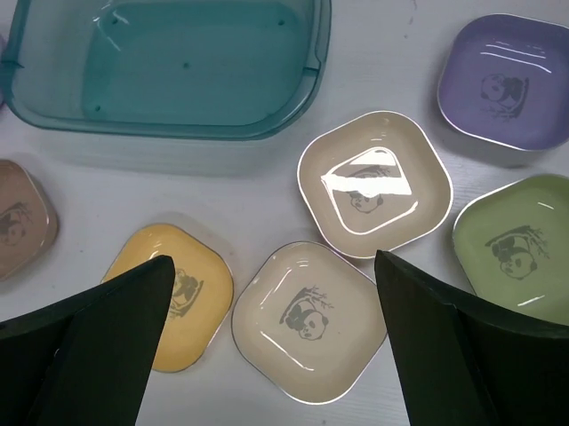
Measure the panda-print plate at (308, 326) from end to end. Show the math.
Real size ≈ 15.5 cm
Edges: (252, 279), (367, 365)
Size in the image = sqrt((367 - 252)^2 + (365 - 279)^2) = 144 px
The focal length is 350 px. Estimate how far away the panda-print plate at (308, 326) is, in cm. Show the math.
Depth = focal length * real size / size in the image = 350 * 15.5 / 144 = 37.7 cm
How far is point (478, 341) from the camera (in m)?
0.069
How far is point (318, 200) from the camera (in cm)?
40.6
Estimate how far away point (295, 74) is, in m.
0.433
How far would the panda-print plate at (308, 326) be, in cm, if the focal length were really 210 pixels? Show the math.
Depth = focal length * real size / size in the image = 210 * 15.5 / 144 = 22.6 cm
